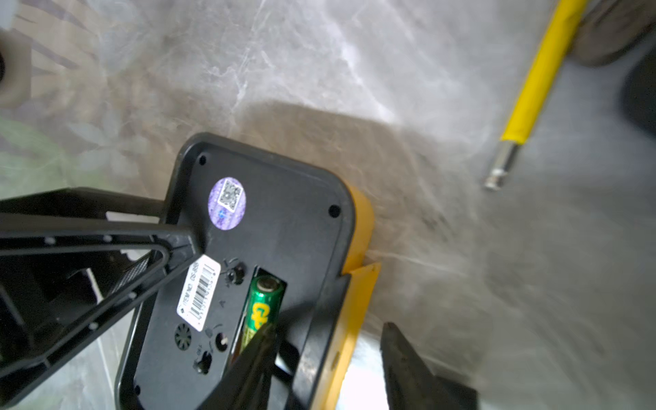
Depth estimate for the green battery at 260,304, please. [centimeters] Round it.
Close to 9 centimeters.
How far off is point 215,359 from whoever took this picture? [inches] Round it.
That's 4 inches.
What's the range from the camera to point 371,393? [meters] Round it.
Depth: 0.11 meters.
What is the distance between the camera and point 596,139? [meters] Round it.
0.09 meters or so.
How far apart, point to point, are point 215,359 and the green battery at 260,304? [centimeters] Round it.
Somewhere around 4 centimeters.
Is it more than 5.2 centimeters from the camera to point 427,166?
yes
